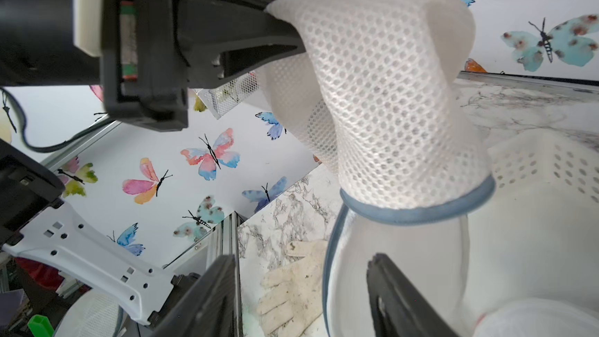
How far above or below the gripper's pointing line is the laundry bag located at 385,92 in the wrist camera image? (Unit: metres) The laundry bag located at 385,92 is 0.063 m up.
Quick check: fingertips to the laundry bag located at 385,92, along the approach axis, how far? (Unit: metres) Roughly 0.021 m.
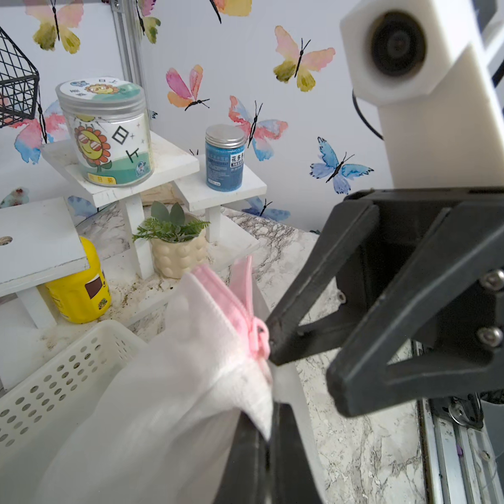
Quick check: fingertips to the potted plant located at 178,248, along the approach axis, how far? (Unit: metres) Roughly 0.375 m.
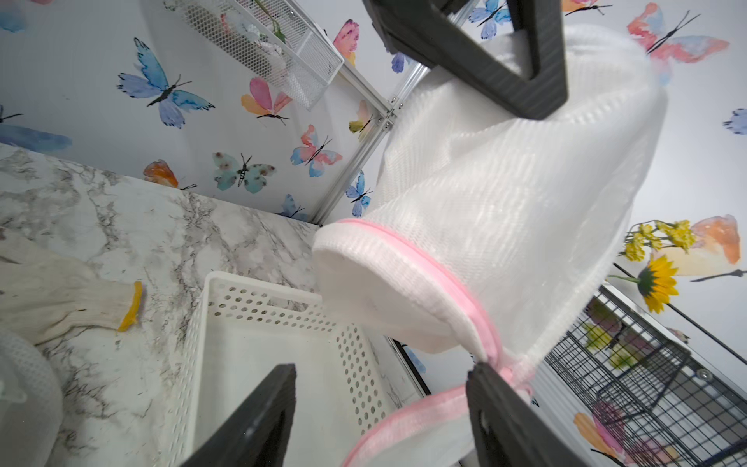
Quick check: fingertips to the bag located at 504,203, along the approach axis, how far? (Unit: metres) Roughly 0.026 m.
